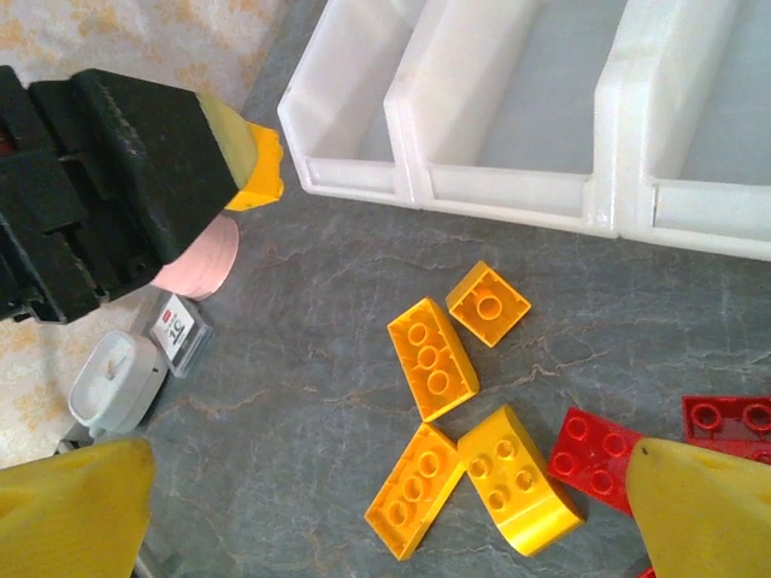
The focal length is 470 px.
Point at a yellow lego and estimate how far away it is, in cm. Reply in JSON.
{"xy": [531, 508], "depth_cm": 20.6}
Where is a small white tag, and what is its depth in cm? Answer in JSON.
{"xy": [175, 324], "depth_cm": 46.3}
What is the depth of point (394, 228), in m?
0.342
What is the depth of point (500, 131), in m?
0.308
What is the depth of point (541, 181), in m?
0.229
